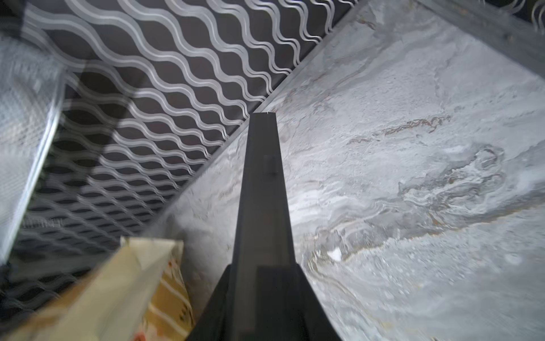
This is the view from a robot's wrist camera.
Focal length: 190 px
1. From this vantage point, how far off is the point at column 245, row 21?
32.7 cm
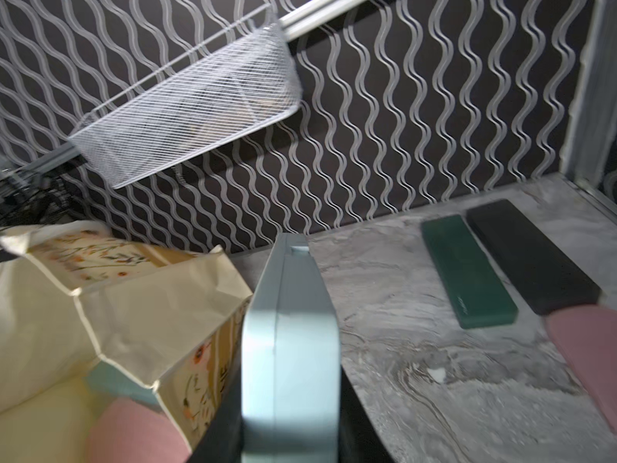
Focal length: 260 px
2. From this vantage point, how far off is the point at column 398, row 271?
49.5 cm
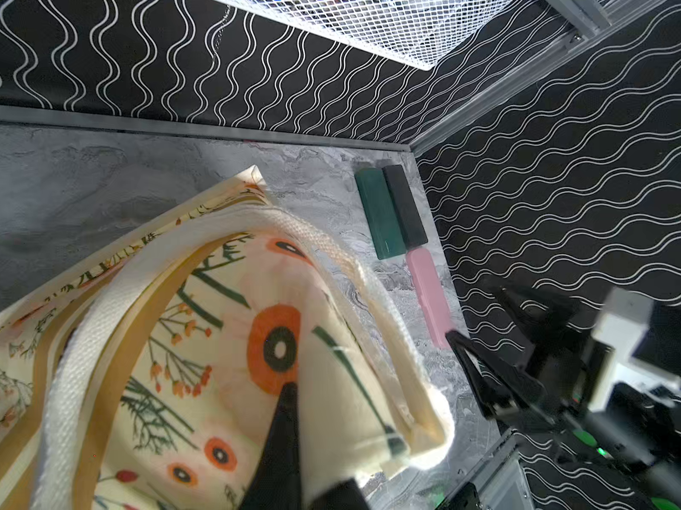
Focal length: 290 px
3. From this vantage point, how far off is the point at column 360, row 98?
57.2 cm
